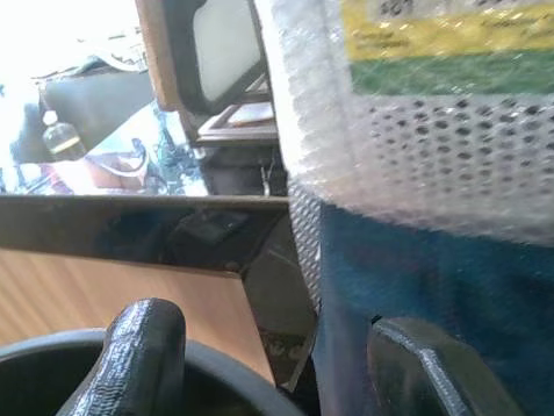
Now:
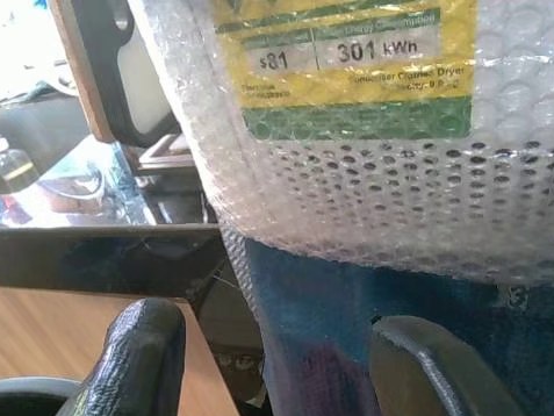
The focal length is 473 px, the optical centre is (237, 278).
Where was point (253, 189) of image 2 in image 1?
[347, 151]
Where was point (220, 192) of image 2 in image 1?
[307, 154]
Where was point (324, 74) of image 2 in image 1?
[454, 20]
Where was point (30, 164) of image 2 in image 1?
[77, 138]
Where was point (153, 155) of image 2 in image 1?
[213, 126]
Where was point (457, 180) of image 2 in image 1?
out of view
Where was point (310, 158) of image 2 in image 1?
[418, 116]
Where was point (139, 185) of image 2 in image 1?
[197, 157]
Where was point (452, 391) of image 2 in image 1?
on the gripper
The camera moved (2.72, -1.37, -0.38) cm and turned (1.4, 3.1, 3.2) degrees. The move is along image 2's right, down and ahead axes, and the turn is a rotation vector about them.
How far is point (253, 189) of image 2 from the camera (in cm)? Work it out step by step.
Same point in image 1: (347, 151)
Lens distortion: small
Corrected for the turn = (347, 151) rotated by (-1.4, -3.1, -3.2) degrees = (313, 159)
Disparity in x = 313 - 253 = 60 px
Pixels from centre = 313 - 237 = 76 px
Depth = (focal length · move right - pixels from centre · move ahead) / disparity = (473 · 2.72 - 76 · (-0.38)) / 60 = (1286.56 - (-28.88)) / 60 = 1315.44 / 60 = 21.9 cm
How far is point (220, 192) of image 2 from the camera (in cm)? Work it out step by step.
Same point in image 1: (307, 154)
Lens distortion: small
Corrected for the turn = (307, 154) rotated by (-1.4, -3.1, -3.2) degrees = (274, 164)
Disparity in x = 274 - 220 = 54 px
Pixels from centre = 274 - 237 = 37 px
Depth = (focal length · move right - pixels from centre · move ahead) / disparity = (473 · 2.72 - 37 · (-0.38)) / 54 = (1286.56 - (-14.06)) / 54 = 1300.62 / 54 = 24.1 cm
